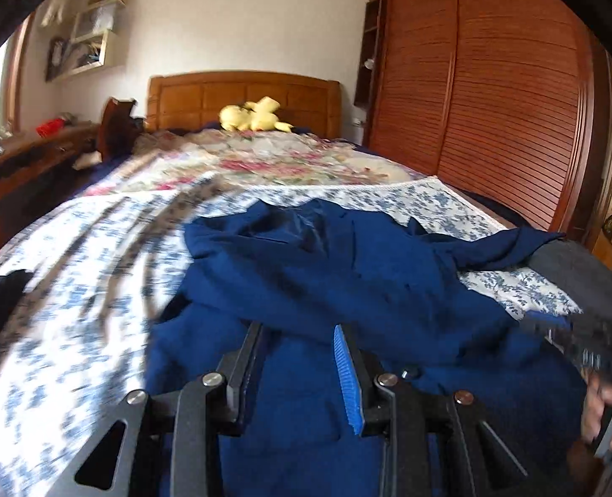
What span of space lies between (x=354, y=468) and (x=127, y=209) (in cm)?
64.6

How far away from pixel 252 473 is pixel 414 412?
130 millimetres

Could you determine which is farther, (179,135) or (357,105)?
(357,105)

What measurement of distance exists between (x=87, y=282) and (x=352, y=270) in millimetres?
404

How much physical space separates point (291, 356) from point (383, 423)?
17.0cm

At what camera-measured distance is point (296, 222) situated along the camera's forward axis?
1.634 ft

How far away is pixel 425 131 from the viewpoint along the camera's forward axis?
1.153 meters

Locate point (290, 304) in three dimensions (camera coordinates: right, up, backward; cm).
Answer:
(-1.5, -5.7, -25.8)

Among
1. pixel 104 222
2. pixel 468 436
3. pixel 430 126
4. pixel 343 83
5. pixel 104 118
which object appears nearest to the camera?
pixel 468 436

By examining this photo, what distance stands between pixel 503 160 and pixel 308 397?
1059 millimetres

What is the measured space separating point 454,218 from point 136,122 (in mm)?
1938

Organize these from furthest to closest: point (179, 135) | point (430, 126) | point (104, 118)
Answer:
point (179, 135), point (430, 126), point (104, 118)

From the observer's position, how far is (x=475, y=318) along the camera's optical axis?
0.926 feet

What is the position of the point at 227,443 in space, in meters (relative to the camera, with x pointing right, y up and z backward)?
(-0.053, -0.132, -0.133)

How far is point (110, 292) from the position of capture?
0.269m

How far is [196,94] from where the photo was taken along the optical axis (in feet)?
4.771

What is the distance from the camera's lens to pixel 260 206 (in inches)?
19.84

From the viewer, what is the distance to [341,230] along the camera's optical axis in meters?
0.494

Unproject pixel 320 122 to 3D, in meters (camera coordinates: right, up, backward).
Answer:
(0.114, 0.962, -1.809)

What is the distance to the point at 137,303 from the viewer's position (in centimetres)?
26.1

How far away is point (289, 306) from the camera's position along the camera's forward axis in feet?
0.839

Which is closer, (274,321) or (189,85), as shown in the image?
(274,321)

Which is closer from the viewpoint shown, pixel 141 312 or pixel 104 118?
pixel 141 312
